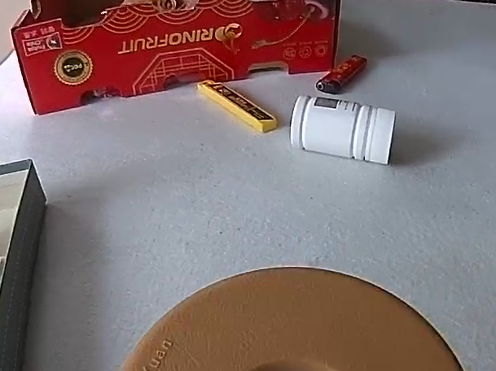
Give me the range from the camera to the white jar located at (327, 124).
332 mm
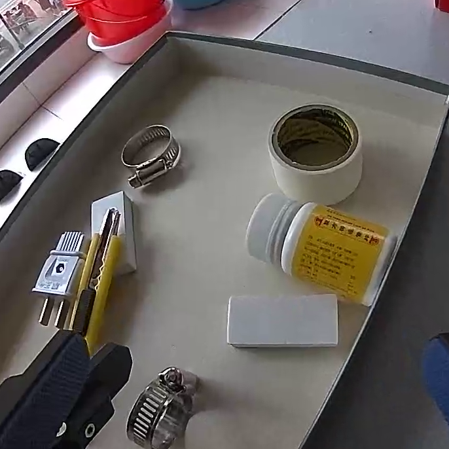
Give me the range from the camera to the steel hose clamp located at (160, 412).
141 mm
